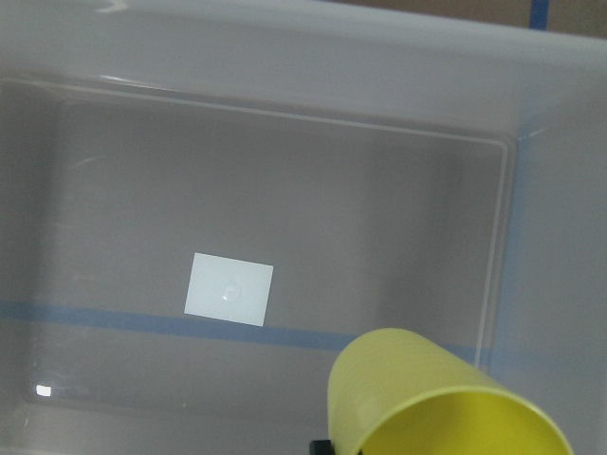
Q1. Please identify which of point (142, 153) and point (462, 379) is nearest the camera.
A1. point (462, 379)

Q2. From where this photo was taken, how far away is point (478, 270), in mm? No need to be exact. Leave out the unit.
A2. 247

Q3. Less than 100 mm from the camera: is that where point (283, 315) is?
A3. no

